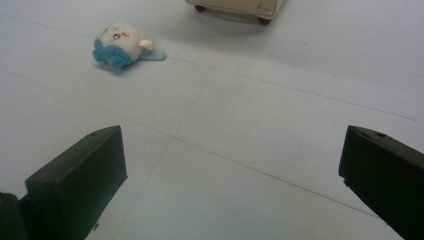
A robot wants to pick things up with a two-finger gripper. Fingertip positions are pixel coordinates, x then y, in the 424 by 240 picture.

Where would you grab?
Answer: [[103, 74], [143, 35]]

